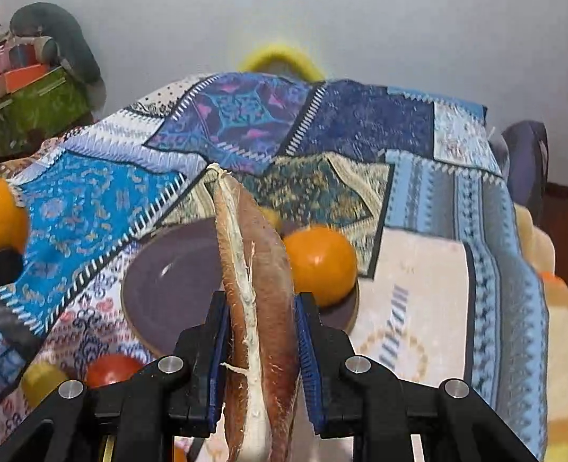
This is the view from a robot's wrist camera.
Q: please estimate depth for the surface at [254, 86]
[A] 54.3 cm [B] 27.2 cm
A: [A]
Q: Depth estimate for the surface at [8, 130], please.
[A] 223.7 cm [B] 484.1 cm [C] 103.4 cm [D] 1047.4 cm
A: [C]
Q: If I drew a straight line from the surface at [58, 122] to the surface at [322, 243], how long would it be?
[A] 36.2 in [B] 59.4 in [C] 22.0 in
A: [B]
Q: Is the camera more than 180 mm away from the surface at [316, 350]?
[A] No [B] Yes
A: [A]
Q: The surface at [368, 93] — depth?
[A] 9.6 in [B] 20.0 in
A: [B]
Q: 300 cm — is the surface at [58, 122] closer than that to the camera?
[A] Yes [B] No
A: [A]
